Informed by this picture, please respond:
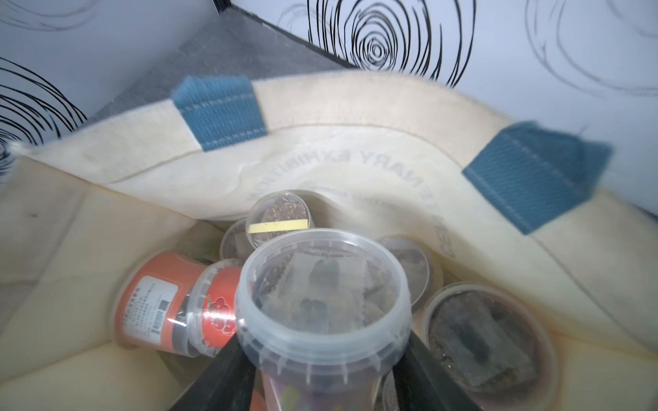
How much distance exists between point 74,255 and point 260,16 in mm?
605

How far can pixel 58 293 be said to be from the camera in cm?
13.6

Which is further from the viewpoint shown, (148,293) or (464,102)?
(148,293)

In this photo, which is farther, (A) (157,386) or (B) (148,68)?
(B) (148,68)

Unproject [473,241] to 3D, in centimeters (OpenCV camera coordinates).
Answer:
(9.4, 2.2, 14.3)

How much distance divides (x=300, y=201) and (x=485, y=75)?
33.5cm

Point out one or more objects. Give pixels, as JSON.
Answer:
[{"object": "dark-labelled jar", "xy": [322, 302]}]

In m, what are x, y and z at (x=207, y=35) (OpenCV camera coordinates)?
(-0.256, -0.350, 0.511)

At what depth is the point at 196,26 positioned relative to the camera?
0.57m

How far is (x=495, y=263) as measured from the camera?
13.4 cm

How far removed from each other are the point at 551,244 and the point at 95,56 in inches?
28.79

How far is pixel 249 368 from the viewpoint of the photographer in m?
0.09

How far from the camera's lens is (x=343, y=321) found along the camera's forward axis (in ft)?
0.26

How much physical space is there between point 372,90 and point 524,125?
69mm

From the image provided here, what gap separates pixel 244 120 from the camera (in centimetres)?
13.0

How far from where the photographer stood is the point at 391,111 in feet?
0.42

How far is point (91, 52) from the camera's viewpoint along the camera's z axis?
45.8 cm

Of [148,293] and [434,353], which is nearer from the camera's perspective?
[434,353]
